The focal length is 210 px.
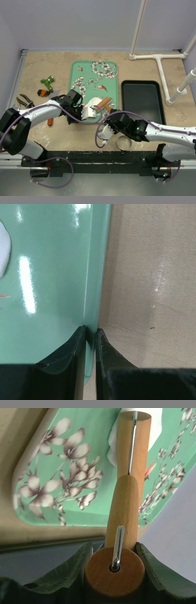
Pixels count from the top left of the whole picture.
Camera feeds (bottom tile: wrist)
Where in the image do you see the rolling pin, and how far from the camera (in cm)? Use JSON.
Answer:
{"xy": [123, 505], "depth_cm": 17.2}

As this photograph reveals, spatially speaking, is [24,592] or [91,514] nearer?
[24,592]

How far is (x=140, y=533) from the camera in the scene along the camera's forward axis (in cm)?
62.5

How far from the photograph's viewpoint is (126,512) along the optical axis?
0.545 ft

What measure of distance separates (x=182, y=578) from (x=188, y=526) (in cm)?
59.4

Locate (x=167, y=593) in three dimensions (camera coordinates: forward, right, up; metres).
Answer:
(0.062, 0.021, -0.027)

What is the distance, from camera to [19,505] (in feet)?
0.569

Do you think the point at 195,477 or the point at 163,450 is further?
the point at 195,477

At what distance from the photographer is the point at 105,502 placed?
1.000 feet

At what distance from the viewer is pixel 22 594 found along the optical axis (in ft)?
0.140

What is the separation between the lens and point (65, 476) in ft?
0.682

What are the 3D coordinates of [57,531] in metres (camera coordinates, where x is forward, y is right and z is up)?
(0.255, -0.047, -0.031)

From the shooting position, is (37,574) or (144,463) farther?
(37,574)

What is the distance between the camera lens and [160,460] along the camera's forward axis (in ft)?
1.184

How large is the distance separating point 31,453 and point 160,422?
18.3 cm

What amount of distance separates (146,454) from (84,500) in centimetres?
9.2

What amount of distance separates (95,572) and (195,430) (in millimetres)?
403

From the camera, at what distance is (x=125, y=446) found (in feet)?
0.683
